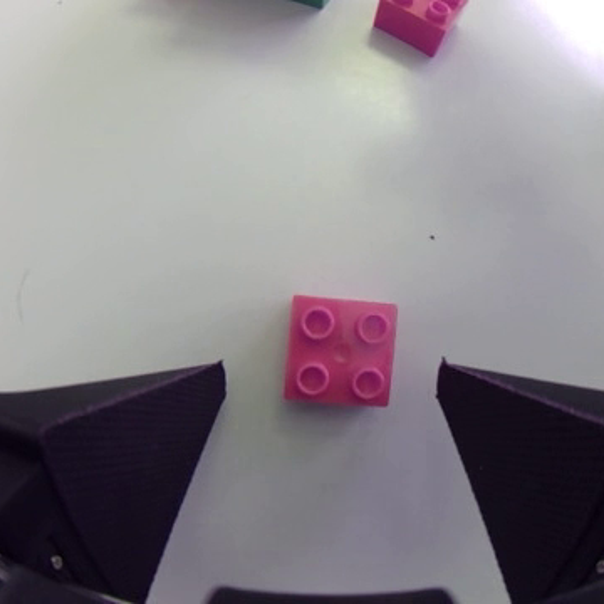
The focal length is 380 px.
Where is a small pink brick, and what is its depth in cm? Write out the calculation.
Pixel: (343, 351)
Opposite edges: (287, 347), (394, 356)
Apparent size = sqrt((394 - 287)**2 + (356 - 347)**2) = 107 px
Actual size ~ 3.1 cm
Distance = focal length * actual size / apparent size = 380 * 3.1 / 107 = 11.0 cm
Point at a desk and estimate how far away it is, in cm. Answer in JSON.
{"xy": [146, 202], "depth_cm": 12.9}
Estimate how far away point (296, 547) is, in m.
0.12
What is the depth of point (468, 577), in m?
0.12
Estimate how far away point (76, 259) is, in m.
0.12
